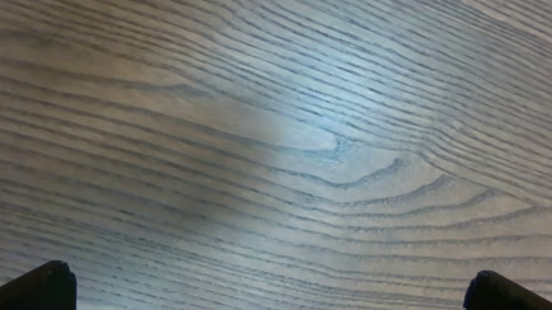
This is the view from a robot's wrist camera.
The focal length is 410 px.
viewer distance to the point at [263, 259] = 8.8 inches
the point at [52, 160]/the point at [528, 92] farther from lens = the point at [528, 92]
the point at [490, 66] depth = 8.8 inches
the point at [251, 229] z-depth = 8.6 inches
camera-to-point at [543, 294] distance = 10.2 inches
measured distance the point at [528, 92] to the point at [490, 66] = 1.1 inches
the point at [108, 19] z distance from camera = 7.5 inches
